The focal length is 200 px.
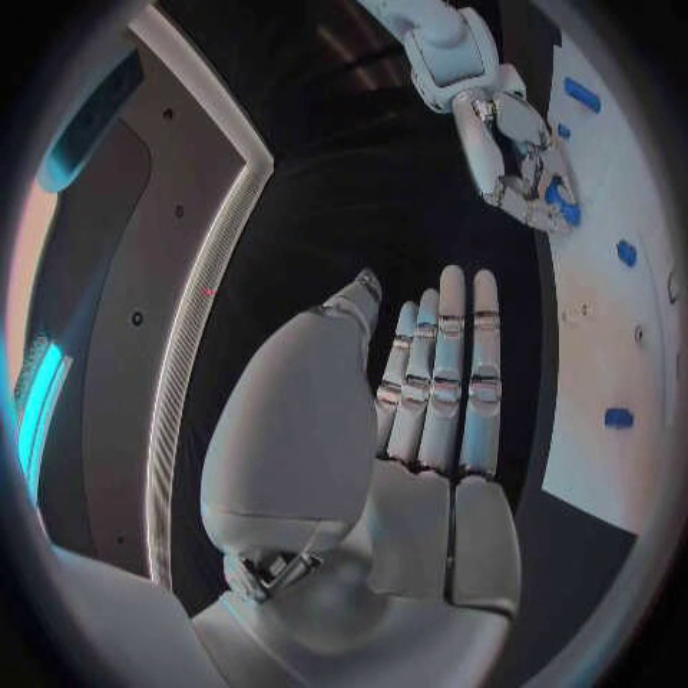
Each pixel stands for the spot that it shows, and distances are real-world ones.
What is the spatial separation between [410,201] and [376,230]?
20.1cm

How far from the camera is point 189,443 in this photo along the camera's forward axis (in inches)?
40.80

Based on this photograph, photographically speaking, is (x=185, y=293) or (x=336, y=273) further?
(x=185, y=293)

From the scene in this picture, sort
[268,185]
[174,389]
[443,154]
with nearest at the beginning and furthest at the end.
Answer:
[443,154], [174,389], [268,185]

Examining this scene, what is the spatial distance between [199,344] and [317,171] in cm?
133.7

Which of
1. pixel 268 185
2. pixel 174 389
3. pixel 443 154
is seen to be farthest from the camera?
pixel 268 185

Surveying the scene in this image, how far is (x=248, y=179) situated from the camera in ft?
4.420

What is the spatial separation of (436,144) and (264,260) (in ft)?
3.790

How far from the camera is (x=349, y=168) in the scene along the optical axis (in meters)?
1.016

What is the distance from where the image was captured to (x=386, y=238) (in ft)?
2.528

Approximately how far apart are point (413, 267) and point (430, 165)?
537 mm

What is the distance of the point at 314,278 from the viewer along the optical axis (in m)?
0.877

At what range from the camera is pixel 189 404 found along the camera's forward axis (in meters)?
1.129

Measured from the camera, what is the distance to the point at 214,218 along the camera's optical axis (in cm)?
120.1

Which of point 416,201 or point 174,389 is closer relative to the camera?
point 416,201

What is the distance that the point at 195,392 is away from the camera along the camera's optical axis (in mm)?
1120

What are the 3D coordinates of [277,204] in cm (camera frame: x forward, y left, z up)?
(124.5, 50.8, 83.5)

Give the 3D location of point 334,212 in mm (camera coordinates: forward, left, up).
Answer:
(945, 60, 565)

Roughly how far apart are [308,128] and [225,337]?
4.641 ft

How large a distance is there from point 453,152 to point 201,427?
6.392ft

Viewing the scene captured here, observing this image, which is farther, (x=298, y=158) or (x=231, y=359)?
(x=298, y=158)

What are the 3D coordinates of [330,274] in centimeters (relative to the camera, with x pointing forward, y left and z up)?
(84.3, 6.9, 25.2)

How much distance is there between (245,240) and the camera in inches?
51.34
